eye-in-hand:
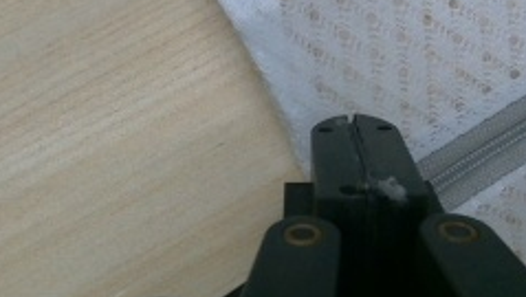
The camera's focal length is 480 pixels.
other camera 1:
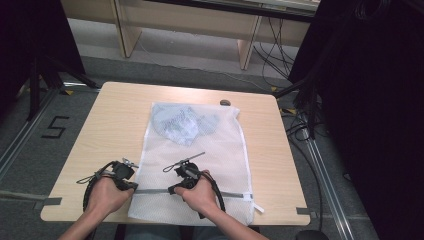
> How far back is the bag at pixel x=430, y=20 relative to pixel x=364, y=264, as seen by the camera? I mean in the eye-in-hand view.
0.047 meters.
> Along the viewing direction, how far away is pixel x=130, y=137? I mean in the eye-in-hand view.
0.118 meters.
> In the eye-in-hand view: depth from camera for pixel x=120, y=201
0.117 meters.
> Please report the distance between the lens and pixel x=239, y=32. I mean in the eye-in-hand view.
0.119 meters.
